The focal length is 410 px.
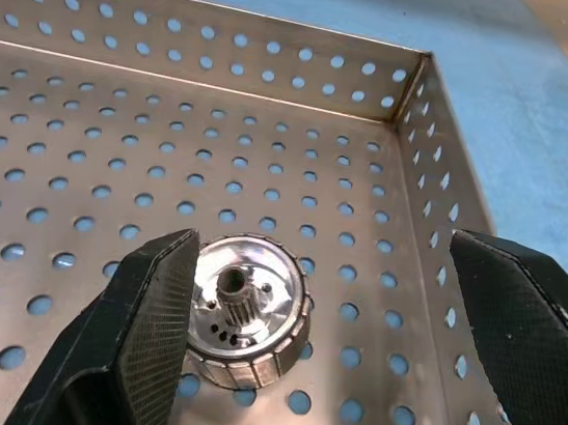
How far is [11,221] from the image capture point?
0.138m

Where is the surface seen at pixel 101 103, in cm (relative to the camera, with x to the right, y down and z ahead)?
(-8.2, -4.9, 18.1)

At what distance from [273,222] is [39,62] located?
5.38 inches

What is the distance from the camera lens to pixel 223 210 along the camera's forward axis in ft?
0.519

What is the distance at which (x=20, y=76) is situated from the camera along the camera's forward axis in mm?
181

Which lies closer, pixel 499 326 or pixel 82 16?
pixel 499 326

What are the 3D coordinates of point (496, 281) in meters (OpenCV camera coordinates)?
(0.042, 0.014, 0.081)

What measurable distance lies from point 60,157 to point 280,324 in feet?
0.372

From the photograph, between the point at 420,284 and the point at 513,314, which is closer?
the point at 513,314

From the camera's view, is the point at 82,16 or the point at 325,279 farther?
the point at 82,16

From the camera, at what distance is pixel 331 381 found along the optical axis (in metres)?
0.124

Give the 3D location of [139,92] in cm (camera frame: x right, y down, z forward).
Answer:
(-6.8, -5.6, 19.0)

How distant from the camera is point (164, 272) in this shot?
0.258ft

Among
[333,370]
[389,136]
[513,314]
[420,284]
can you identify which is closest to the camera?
[513,314]

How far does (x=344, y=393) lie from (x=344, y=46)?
0.140m

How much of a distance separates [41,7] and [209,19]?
0.077 metres

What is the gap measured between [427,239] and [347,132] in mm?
71

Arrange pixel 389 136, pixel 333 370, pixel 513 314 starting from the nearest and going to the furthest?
pixel 513 314
pixel 333 370
pixel 389 136

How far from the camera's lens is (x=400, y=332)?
138 mm

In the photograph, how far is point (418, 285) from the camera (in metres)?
0.152

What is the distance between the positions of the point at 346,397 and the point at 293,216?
0.068 meters

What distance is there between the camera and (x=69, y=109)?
17.5cm

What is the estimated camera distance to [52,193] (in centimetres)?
14.8
